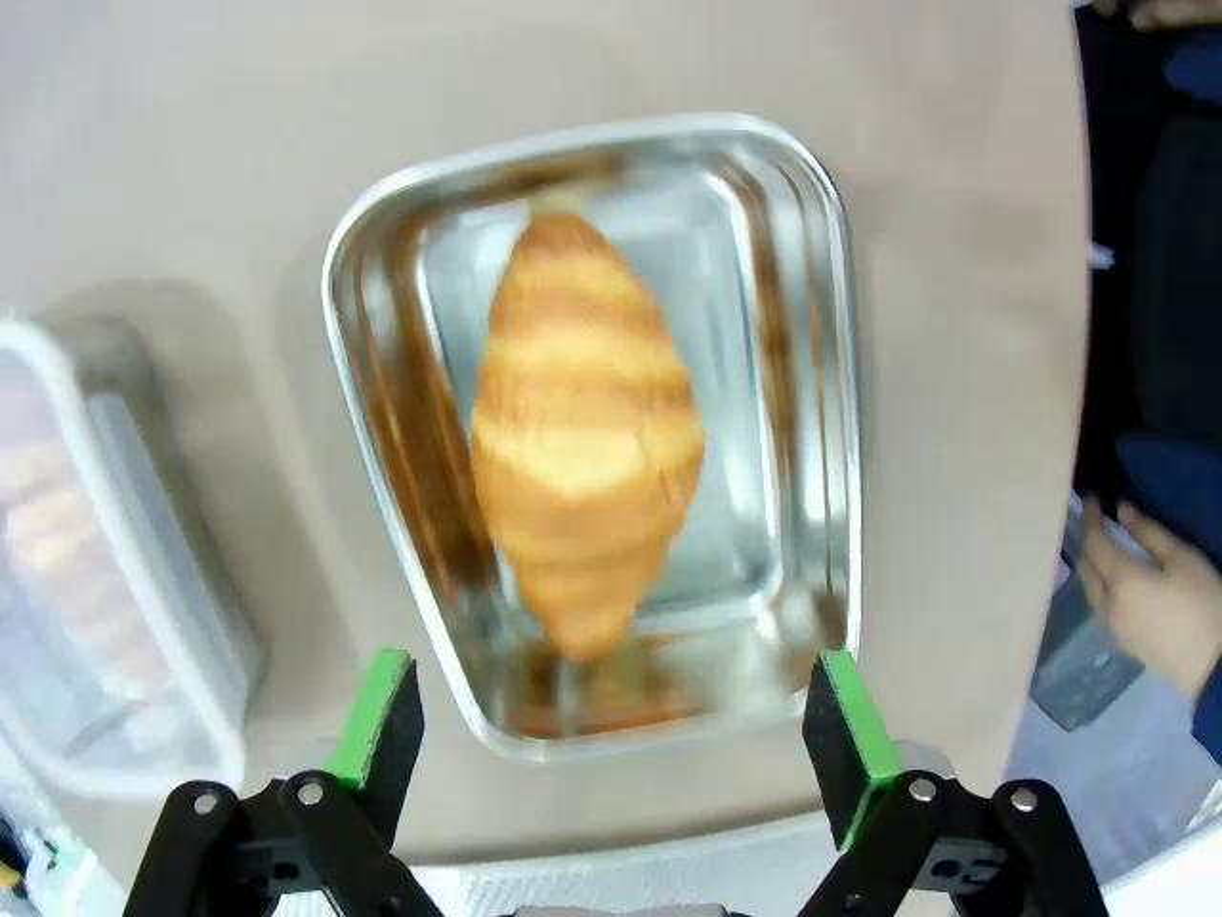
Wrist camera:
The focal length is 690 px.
Any idea how wide the croissant is (metres)? Reply in plain English. -> Best guess: 0.066m.
Estimate how far from the lens the uncovered steel container is. (Unit: metres) Reply in plain English. -> Approximately 0.178m.
Let me know the depth of the croissant. (Unit: metres) Reply in plain English. -> The camera is 0.180m from the croissant.
